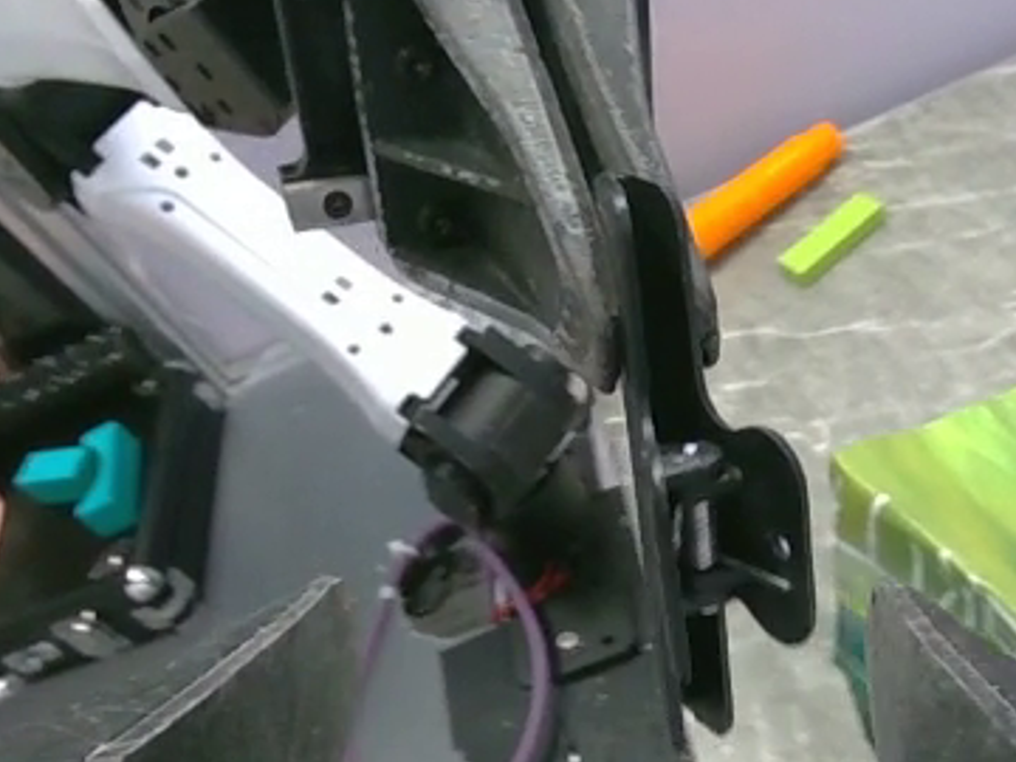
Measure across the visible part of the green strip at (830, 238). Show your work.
Real size ≈ 8.0 cm
Endpoints: (788, 274), (877, 200)
Size in the image = √((877 − 788)² + (274 − 200)²) = 116 px
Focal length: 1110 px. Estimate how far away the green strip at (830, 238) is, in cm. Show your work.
Distance from the camera = focal length × real size / size in the image = 1110 × 8.0 / 116 = 76.6 cm
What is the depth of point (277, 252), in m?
0.53
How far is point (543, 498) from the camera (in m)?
0.61
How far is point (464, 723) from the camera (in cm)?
60.6
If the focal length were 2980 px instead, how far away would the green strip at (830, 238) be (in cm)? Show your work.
Distance from the camera = focal length × real size / size in the image = 2980 × 8.0 / 116 = 205.5 cm
